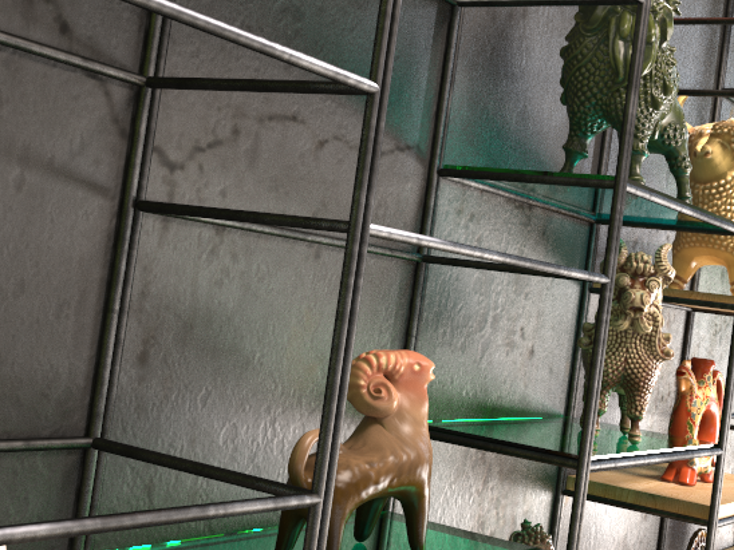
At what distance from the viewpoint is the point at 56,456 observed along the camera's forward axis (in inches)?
43.3

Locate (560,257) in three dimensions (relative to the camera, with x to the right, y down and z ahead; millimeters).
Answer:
(306, -28, 1857)

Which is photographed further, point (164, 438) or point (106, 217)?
point (164, 438)

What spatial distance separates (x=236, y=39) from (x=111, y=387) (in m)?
0.42

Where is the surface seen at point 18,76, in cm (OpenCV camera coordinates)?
(-29, -17, 102)

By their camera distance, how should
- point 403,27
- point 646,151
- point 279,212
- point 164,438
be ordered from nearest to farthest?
point 164,438, point 279,212, point 403,27, point 646,151

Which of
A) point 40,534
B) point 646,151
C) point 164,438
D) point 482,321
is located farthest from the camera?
point 482,321

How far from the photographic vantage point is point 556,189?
1573 mm

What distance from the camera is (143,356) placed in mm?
1169

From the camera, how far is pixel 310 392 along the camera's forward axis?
1382 mm

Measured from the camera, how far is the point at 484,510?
174cm

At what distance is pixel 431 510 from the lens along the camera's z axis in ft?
5.32

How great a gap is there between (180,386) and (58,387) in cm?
15

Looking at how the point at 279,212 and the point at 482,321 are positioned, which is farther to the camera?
the point at 482,321

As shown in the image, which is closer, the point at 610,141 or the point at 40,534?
the point at 40,534

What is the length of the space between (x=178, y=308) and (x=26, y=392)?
187 millimetres

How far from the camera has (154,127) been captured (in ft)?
3.73

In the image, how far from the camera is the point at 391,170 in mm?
1465

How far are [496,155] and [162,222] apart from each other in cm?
63

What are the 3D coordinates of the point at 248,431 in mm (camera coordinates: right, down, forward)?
(-126, 169, 1302)

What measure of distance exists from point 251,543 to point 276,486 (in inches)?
11.0

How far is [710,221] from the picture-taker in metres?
1.63

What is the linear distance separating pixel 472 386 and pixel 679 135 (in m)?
0.46
